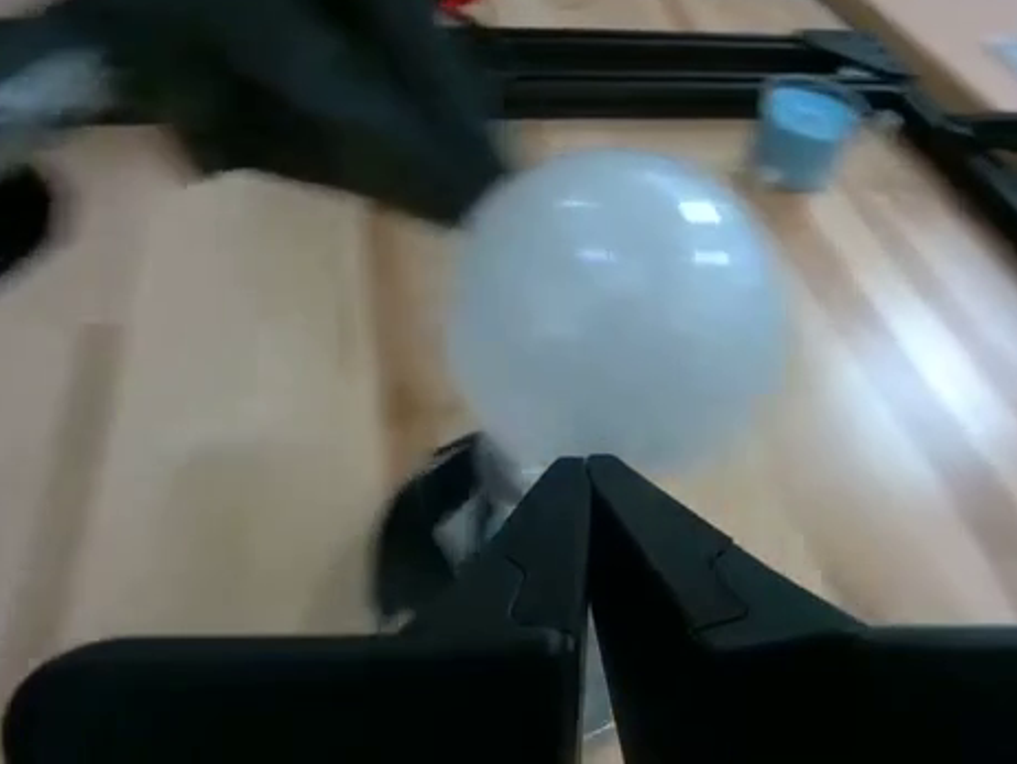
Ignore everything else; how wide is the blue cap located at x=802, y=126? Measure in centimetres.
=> ~4.6 cm
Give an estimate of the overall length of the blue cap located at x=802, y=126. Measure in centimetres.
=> ~6.4 cm
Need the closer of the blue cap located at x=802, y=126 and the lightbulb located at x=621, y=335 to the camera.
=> the lightbulb
